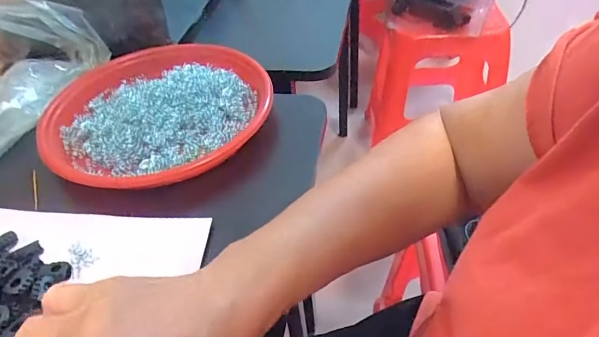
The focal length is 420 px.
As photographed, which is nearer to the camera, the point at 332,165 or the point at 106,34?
the point at 106,34

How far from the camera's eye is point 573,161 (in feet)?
0.721

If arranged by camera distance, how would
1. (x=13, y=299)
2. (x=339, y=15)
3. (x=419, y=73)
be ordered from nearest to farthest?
(x=13, y=299) → (x=339, y=15) → (x=419, y=73)

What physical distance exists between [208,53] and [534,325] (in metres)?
0.445

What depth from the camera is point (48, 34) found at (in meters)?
0.517

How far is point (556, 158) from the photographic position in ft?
0.753

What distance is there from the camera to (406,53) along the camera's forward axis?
114.8 cm

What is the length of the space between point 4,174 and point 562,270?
49.8 cm

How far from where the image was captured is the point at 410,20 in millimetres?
1090

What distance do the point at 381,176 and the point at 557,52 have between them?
135 millimetres

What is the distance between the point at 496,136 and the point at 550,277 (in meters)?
0.119

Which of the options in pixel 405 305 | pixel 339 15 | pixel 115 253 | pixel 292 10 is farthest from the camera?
pixel 339 15

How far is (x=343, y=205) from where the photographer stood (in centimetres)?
30.2

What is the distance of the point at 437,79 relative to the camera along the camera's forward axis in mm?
1542

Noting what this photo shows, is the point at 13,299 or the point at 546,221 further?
the point at 13,299

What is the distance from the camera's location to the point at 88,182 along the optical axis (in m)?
0.378

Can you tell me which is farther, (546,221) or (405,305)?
(405,305)

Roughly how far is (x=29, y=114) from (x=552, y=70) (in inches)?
19.52

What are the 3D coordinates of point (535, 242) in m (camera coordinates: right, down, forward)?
(0.123, 0.038, 0.220)

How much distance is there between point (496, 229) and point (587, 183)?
0.062m

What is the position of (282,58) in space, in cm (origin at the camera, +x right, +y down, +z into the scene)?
(-4.4, -28.5, 109.3)

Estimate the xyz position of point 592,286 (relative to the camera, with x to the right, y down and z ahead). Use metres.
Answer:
(0.126, 0.051, 0.181)

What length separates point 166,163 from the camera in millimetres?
401
